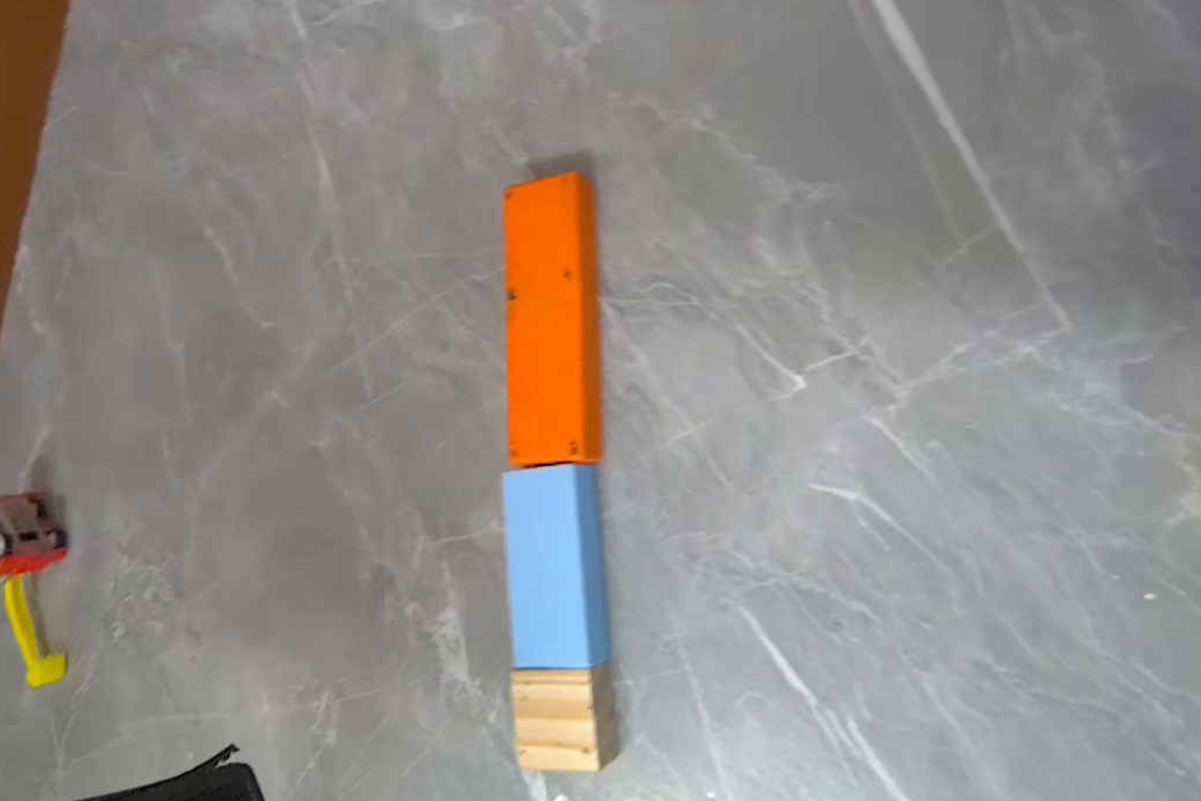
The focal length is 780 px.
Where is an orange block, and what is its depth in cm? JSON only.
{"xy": [550, 210], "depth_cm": 25.9}
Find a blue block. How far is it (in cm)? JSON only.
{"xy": [557, 589], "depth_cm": 25.0}
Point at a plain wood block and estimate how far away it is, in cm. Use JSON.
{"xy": [565, 710], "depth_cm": 24.7}
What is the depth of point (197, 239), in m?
0.360
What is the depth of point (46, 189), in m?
0.418
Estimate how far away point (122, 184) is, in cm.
38.8
